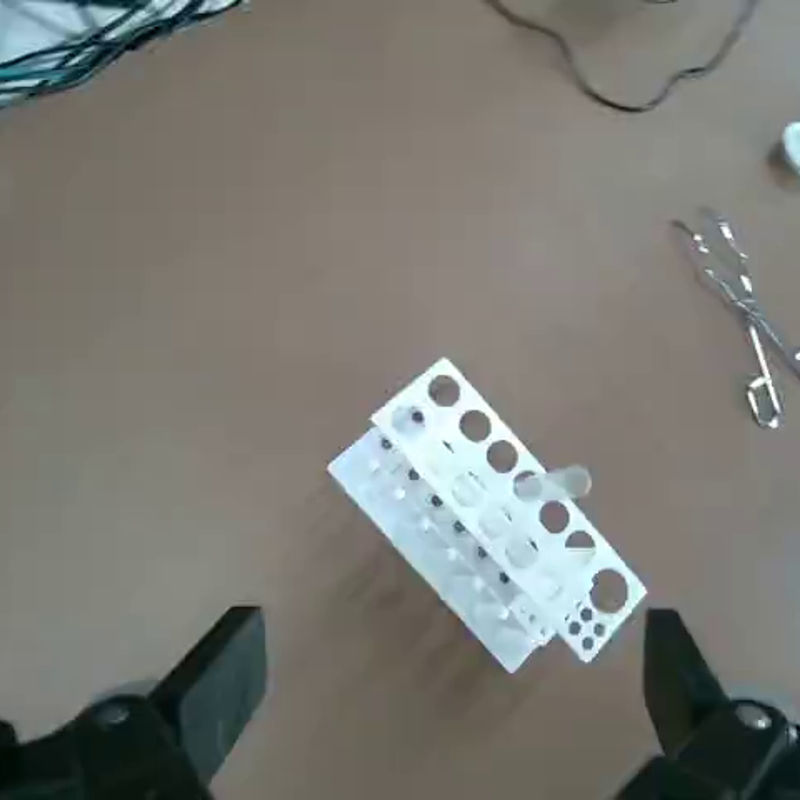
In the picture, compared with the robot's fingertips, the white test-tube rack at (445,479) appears higher.
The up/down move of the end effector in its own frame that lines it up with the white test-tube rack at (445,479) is 3.0 cm down.
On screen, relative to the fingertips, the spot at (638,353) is higher.
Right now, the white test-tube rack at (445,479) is 27.5 cm from the gripper tips.
